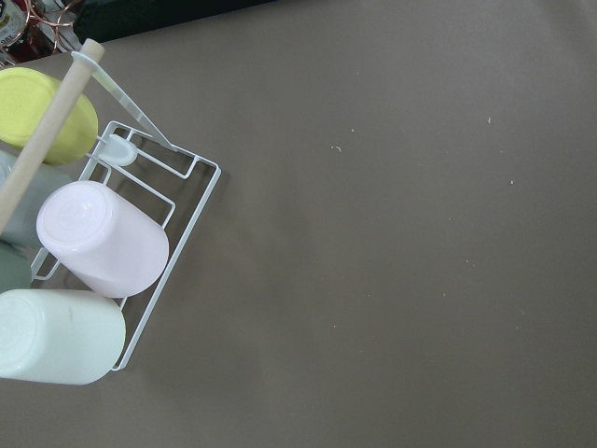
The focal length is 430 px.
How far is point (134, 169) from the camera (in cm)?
46.4
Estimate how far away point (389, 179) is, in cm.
45.5
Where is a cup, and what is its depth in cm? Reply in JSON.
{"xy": [110, 245], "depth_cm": 29.7}
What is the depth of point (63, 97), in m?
0.296
